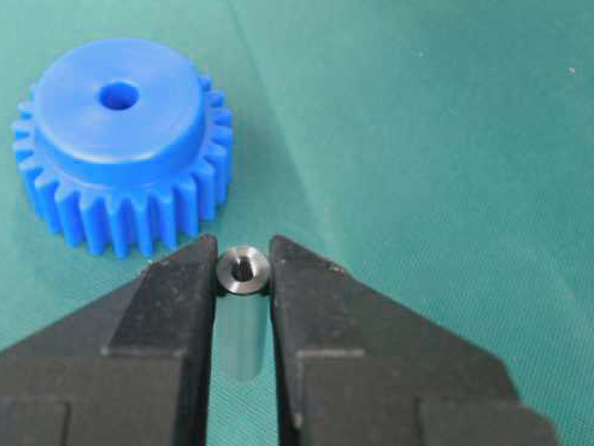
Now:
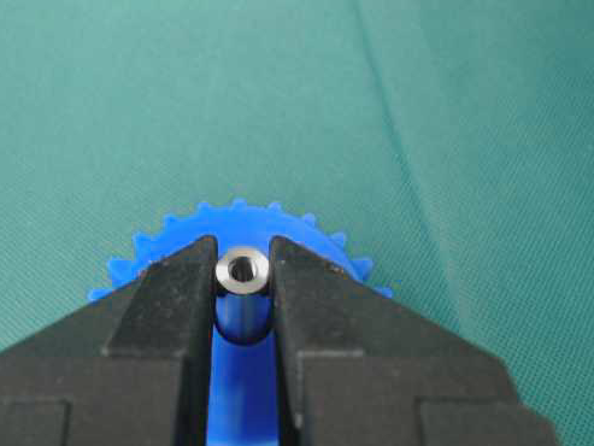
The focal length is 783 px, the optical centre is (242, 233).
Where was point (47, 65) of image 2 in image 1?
out of view
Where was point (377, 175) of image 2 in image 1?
[225, 50]
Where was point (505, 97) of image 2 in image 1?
out of view
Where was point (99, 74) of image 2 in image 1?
[22, 0]
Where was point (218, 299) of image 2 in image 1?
moved
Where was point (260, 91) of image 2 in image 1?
[141, 4]
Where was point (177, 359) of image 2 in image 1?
on the gripper
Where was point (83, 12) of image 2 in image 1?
out of view
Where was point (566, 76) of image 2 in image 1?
out of view
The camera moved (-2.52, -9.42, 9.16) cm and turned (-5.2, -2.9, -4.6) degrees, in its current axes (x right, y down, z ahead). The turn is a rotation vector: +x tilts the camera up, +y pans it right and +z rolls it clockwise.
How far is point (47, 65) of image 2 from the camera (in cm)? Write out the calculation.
Match in image 1: out of view, so can't triangulate
Depth by eye ~ 26.4 cm
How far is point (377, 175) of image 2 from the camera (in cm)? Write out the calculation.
Match in image 1: (225, 50)
Lens distortion: small
Corrected for the turn = (225, 50) rotated by (5.2, 2.9, 4.6) degrees = (283, -26)
Disparity in y = -26 - 175 = -201 px
Pixels from centre = -26 - 233 = -259 px
Depth = (focal length * move down - pixels from centre * move ahead) / disparity = (783 * (-9.42) - (-259) * 9.16) / (-201) = (-7375.86 - (-2372.44)) / (-201) = -5003.42 / (-201) = 24.9 cm
